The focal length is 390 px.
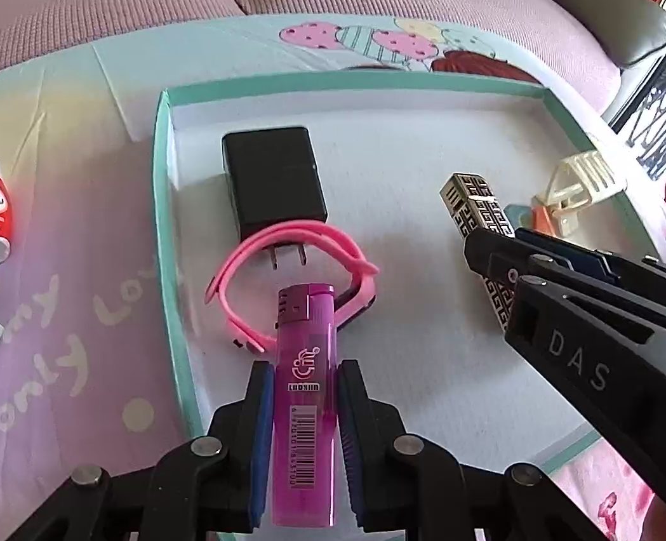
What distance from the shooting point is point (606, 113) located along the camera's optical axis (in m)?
0.752

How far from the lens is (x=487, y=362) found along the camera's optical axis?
17.3 centimetres

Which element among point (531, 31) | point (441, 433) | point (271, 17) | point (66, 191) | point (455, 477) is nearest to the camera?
point (455, 477)

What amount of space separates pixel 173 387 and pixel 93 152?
14.7cm

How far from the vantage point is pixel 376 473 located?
74mm

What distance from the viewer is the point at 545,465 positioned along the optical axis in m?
0.145

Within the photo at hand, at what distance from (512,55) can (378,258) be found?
1.097 feet

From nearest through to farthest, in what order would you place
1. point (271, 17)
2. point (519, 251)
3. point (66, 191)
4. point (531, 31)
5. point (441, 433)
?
point (519, 251), point (441, 433), point (66, 191), point (271, 17), point (531, 31)

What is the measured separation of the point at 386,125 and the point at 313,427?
19.0 cm

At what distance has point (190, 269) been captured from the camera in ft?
0.548

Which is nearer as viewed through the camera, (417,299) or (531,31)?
(417,299)

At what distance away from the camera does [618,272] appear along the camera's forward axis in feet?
0.405

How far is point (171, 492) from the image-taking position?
0.060 metres

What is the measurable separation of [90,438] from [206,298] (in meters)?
0.079

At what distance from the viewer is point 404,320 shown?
0.175m

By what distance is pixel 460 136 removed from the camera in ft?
0.807

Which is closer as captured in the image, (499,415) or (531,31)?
(499,415)

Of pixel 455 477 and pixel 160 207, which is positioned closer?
pixel 455 477

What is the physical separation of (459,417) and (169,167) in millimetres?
182

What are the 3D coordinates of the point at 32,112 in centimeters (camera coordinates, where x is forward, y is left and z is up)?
(19.7, 20.8, 11.4)

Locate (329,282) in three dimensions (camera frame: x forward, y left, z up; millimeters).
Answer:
(176, 2, -5)

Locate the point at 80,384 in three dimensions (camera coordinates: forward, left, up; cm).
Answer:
(13.6, 10.7, -4.9)

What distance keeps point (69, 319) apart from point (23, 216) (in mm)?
75
